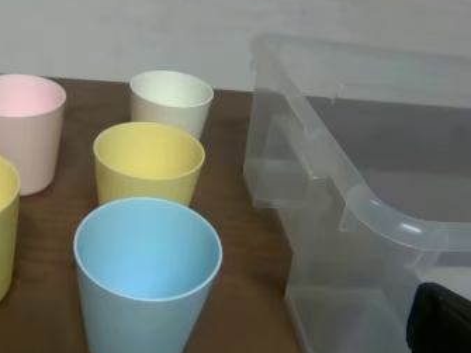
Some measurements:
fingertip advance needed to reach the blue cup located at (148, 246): 0.15 metres
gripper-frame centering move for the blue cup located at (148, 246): left 0.02 metres; down 0.10 metres
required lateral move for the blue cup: left
